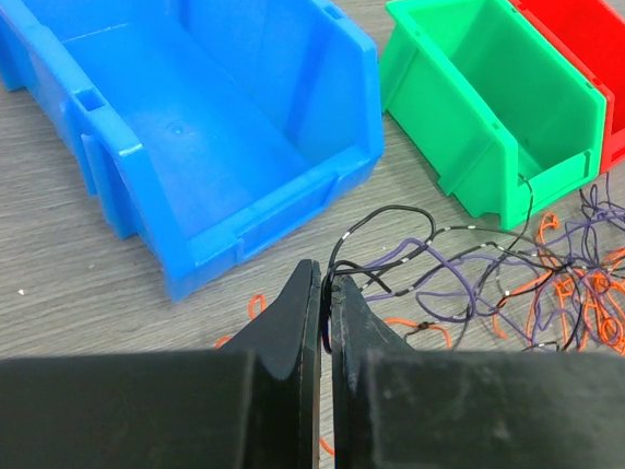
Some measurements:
**What's the actual width across the bright green plastic bin near (522, 105) (cm)?**
About 13.4 centimetres.

**Can you estimate how long the bright green plastic bin near (522, 105) is (cm)?**
About 19.5 centimetres.

**Let me check the distance from the bright green plastic bin near (522, 105) to the blue bin near (193, 67). Answer in cm.**
About 27.4 centimetres.

**How far off is the blue bin near (193, 67) from whoever took this picture (cm)?**
About 36.2 centimetres.

